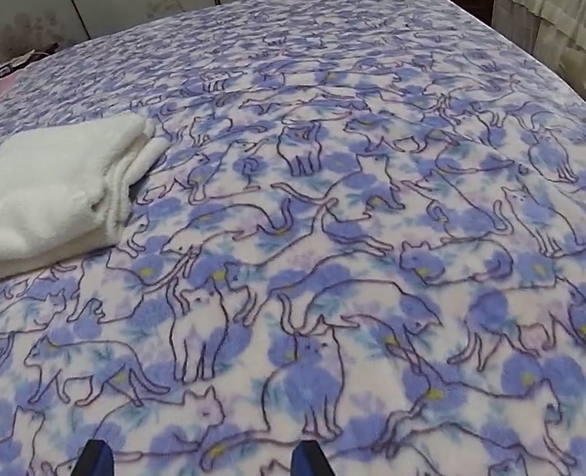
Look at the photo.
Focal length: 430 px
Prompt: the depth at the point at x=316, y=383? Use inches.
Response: That's 12.5 in.

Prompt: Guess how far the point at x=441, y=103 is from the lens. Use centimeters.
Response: The camera is 61.7 cm from the point at x=441, y=103.

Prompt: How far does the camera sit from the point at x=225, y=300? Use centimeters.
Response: 39.2 cm from the camera.

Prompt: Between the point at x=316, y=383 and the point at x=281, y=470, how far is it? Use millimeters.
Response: Around 75 mm, point to point.

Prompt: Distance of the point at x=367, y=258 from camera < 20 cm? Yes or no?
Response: No

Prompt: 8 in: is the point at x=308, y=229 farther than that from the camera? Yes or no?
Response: Yes

